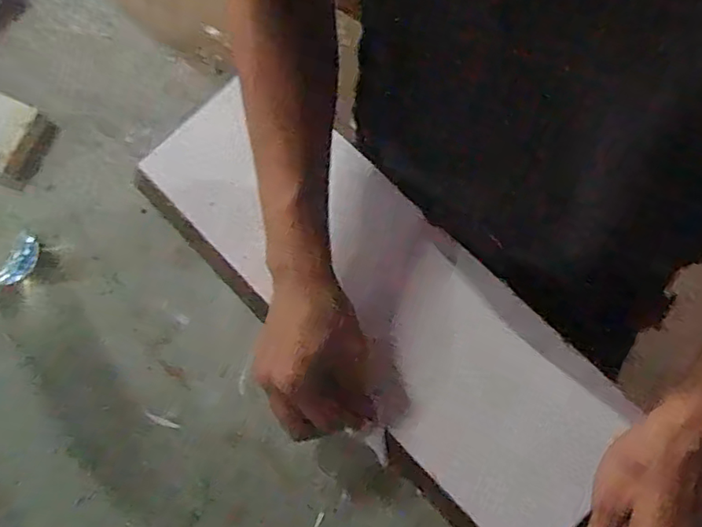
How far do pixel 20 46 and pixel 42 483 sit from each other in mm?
419

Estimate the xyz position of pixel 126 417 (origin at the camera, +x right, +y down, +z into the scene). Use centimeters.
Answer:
(-18.7, 13.0, 47.4)

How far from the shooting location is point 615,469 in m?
0.36

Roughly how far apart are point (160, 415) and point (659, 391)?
1.244ft

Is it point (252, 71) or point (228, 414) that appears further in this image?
point (228, 414)

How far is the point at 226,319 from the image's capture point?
49.6 cm

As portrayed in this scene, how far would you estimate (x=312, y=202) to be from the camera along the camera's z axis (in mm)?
415

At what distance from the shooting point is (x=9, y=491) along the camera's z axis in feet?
1.53

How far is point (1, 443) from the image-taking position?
18.74 inches

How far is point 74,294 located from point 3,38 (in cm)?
27.9

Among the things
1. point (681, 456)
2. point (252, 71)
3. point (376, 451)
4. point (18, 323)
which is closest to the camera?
point (681, 456)

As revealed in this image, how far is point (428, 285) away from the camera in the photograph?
455 millimetres

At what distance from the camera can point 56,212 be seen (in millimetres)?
533

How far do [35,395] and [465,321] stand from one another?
366 millimetres

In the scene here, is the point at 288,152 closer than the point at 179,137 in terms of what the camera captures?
Yes

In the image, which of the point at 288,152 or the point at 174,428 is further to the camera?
the point at 174,428

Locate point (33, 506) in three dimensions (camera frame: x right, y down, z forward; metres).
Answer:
(-0.258, 0.198, 0.459)

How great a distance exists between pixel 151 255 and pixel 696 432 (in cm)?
45.0

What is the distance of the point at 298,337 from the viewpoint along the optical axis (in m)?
0.39

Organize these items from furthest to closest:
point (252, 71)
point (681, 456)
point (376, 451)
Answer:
point (376, 451), point (252, 71), point (681, 456)

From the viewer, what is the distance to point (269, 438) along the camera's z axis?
46.0cm

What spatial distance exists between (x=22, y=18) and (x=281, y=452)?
0.50 metres

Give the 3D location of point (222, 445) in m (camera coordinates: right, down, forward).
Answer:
(-0.105, 0.151, 0.464)
